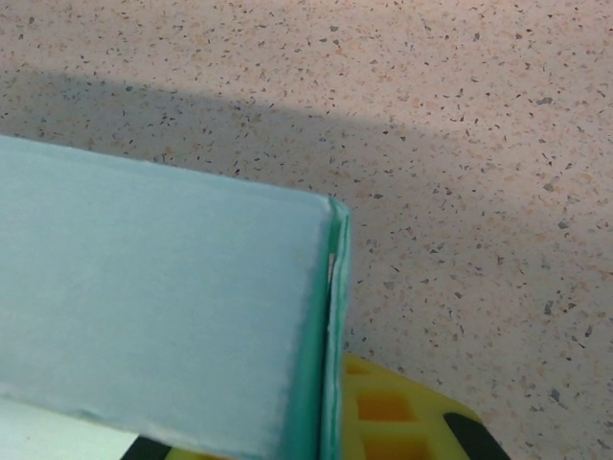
Between the point at [118, 19] and the point at [472, 164], the object deeper in the scene is the point at [118, 19].
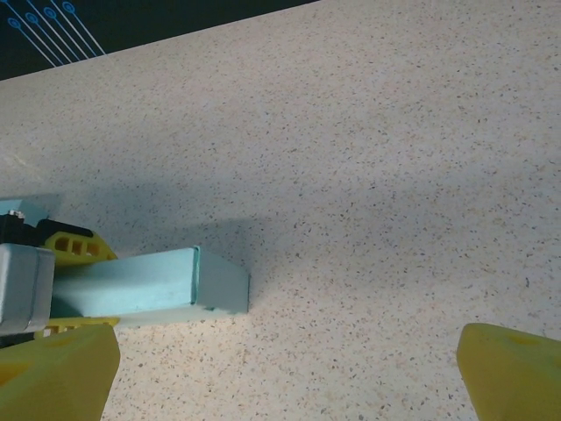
Between the point at [319, 70] and the point at [17, 79], the object deeper in the scene is the point at [17, 79].
